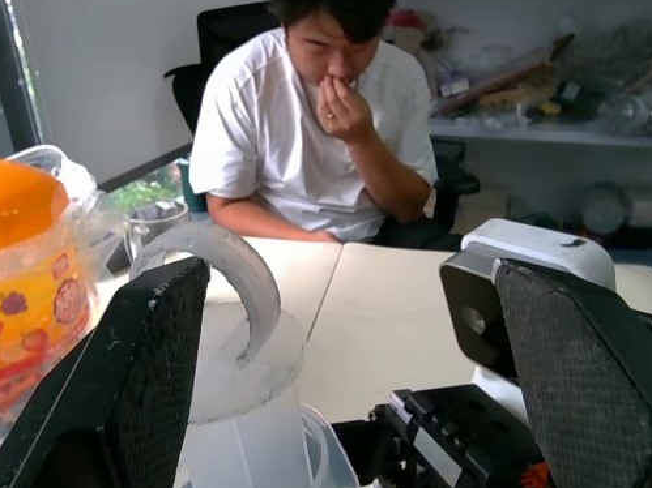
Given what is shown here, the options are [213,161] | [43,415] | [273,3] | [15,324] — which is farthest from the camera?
[213,161]

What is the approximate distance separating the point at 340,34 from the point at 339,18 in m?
0.027

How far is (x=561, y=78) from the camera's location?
4.740 feet

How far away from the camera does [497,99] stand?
4.567 feet

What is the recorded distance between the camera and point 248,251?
11.7cm

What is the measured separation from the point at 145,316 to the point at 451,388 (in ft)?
0.428

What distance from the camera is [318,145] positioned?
96.9 cm

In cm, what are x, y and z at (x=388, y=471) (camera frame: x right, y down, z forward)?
(2.2, 8.0, 18.2)

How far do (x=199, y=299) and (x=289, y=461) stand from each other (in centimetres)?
5.7

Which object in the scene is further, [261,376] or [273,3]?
[273,3]

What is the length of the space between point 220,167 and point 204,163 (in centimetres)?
4.9

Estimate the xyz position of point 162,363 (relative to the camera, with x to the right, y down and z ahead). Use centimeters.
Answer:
(-2.4, 1.8, 7.5)

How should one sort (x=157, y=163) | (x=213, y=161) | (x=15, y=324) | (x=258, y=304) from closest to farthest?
1. (x=258, y=304)
2. (x=15, y=324)
3. (x=213, y=161)
4. (x=157, y=163)

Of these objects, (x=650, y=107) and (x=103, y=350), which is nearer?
(x=103, y=350)

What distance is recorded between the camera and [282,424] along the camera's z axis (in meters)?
0.127

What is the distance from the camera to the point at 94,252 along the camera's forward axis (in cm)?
40.7

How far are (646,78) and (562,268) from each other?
4.948 feet

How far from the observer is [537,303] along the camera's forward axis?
8.9cm

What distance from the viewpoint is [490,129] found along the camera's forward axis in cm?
140.1

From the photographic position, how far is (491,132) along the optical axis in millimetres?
1404

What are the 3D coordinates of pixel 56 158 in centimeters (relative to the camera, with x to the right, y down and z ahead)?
(-24.0, -7.6, 44.5)

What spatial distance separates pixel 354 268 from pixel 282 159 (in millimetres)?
405

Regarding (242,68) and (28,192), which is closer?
(28,192)
